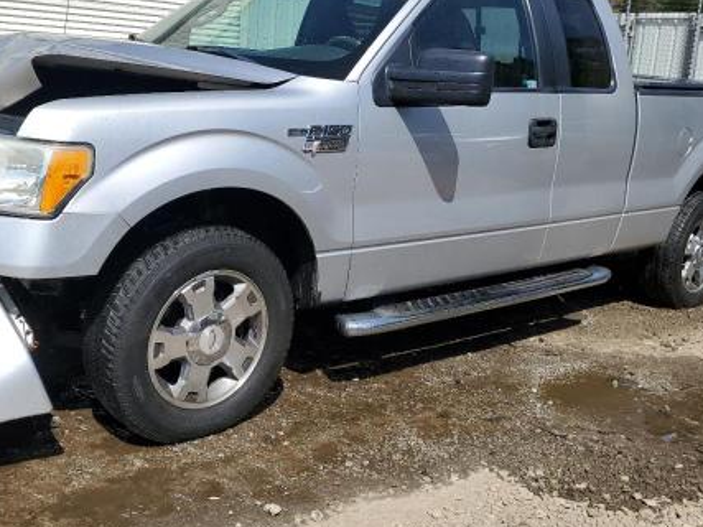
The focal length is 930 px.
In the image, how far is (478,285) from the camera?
195 inches

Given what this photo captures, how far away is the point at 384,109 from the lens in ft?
12.7

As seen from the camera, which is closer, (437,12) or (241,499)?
(241,499)

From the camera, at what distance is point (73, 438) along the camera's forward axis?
142 inches

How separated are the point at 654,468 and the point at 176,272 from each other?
2.08 metres

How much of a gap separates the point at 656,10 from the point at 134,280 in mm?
20319

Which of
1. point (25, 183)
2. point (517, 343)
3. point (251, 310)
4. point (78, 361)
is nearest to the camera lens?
point (25, 183)

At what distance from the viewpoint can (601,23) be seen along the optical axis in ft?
16.8

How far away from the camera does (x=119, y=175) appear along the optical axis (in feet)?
10.2

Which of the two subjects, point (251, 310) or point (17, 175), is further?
point (251, 310)

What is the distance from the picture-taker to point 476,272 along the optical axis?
455 centimetres

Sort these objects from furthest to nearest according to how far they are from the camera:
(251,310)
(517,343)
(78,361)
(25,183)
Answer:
(517,343), (78,361), (251,310), (25,183)

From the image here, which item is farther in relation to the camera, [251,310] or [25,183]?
[251,310]

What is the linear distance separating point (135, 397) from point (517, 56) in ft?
8.30

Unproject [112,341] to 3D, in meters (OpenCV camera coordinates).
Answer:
(-0.84, 0.28, 3.25)

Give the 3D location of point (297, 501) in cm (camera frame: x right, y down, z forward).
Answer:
(-19, 84, 331)

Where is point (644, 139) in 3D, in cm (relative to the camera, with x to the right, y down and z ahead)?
(166, -71, 534)

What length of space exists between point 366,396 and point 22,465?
161 cm

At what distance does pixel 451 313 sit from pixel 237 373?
1.11 metres

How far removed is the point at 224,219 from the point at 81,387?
110 cm

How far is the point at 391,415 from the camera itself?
4.14 m

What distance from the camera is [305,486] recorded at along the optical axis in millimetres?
3422

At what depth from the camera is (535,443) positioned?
3.99 meters
